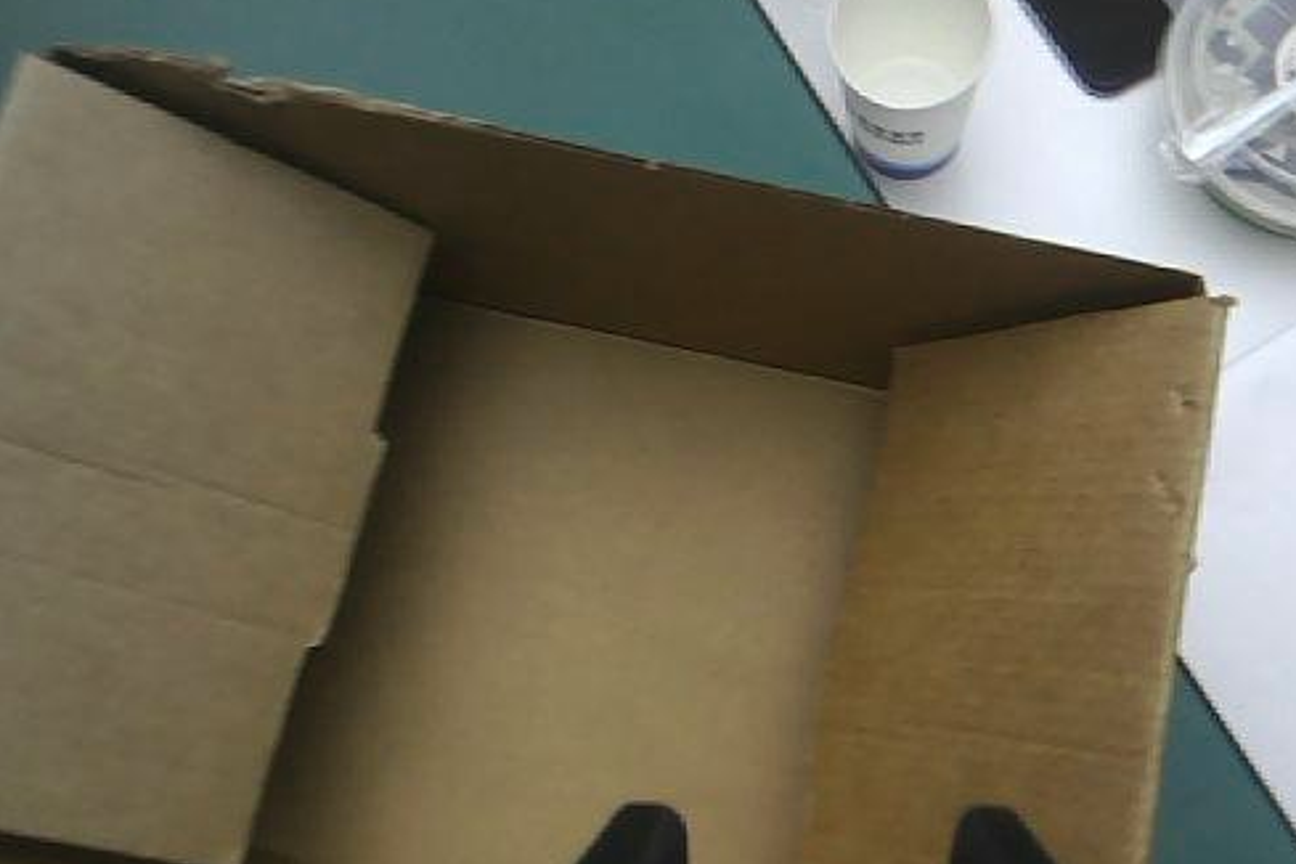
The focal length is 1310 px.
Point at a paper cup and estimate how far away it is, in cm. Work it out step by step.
Position in the image: (913, 59)
Edge pixels: (838, 79), (979, 79)
Size in the image = 979 - 838 = 141 px
Actual size: about 5.3 cm
Distance from the camera = focal length * actual size / size in the image = 1310 * 5.3 / 141 = 49.2 cm
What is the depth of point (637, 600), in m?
0.388
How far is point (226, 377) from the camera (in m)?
0.319
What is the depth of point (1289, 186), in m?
0.490
